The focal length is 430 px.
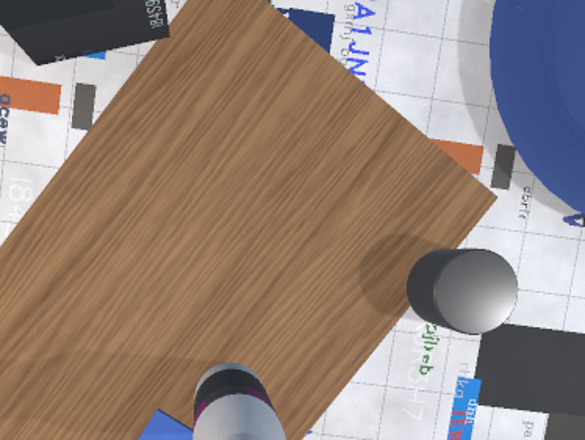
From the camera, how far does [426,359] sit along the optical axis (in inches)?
11.57

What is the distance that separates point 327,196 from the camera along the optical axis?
0.287 meters

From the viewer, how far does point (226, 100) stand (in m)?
0.277

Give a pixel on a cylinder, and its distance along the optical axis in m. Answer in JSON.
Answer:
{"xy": [463, 290], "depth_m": 0.264}

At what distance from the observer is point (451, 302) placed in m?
0.262

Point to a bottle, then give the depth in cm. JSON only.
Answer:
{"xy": [238, 417], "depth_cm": 18.7}

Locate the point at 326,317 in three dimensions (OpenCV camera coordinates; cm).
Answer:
(2.1, 6.4, 28.1)

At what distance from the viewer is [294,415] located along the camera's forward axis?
0.272 m

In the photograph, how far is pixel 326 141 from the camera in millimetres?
289

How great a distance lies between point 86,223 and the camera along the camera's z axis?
0.831ft

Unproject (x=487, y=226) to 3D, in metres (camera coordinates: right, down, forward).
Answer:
(0.122, 0.007, 0.308)

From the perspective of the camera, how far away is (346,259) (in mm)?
287
